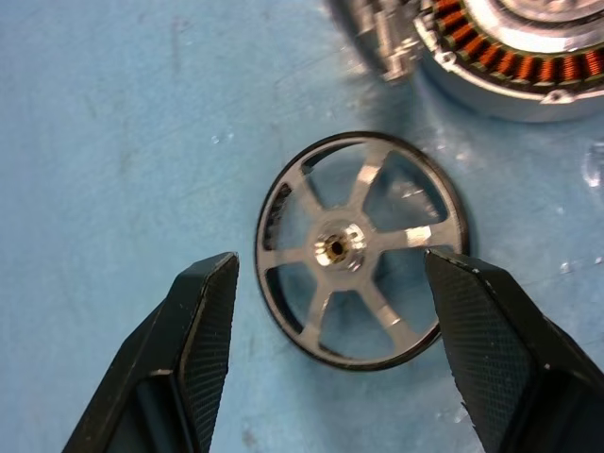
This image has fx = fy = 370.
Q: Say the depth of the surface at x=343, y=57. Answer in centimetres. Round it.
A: 16 cm
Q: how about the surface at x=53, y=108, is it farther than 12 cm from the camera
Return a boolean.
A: true
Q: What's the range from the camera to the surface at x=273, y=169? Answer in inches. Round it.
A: 7 in
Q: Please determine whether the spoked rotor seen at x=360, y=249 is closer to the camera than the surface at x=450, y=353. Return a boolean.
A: false
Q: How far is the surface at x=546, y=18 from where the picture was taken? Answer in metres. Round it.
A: 0.11 m
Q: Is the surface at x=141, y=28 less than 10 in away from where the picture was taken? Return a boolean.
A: true
